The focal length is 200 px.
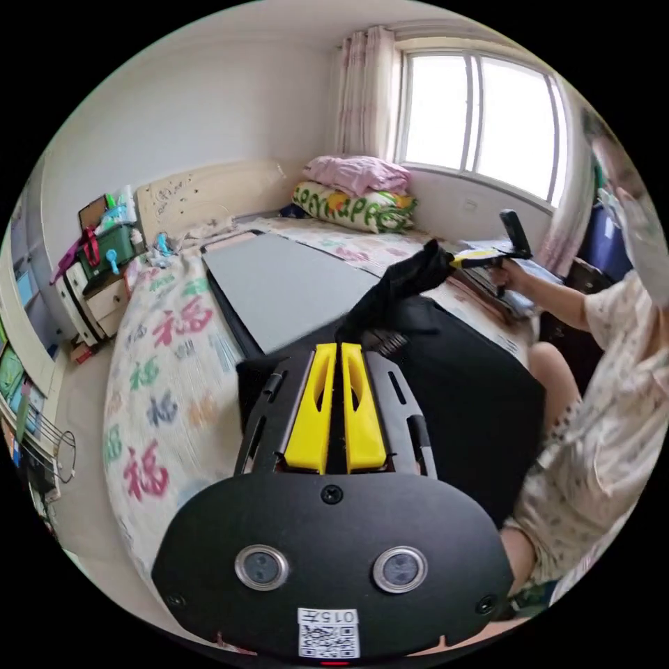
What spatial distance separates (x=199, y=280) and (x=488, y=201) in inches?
86.18

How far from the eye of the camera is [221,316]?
60.8 cm

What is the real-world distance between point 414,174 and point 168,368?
2.32 meters

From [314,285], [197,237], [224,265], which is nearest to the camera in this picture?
[314,285]

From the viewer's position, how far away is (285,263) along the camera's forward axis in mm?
882

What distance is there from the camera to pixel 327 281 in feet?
2.44

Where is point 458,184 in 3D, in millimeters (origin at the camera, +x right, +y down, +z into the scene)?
(1089, -1399, 1198)

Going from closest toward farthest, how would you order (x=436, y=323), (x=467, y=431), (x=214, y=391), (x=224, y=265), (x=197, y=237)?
(x=467, y=431) < (x=214, y=391) < (x=436, y=323) < (x=224, y=265) < (x=197, y=237)

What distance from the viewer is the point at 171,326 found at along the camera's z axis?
1.875 ft

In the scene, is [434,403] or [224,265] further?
[224,265]

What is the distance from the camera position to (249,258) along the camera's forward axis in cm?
94.7

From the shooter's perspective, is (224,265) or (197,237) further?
(197,237)

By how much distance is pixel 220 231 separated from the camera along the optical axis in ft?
4.85

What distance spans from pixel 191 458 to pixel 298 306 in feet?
1.69

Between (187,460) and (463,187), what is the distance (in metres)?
2.33

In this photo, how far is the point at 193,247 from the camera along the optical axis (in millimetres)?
1284

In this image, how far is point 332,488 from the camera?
0.160 feet

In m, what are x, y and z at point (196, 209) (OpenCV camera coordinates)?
(-1.481, -1.395, 1.464)

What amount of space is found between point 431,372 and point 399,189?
185.9 cm

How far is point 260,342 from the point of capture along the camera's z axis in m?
0.50

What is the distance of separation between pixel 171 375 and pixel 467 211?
2.24 meters

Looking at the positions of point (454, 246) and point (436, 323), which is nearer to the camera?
point (436, 323)

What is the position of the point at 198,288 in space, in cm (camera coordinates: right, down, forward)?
(-63.6, -24.2, 75.3)
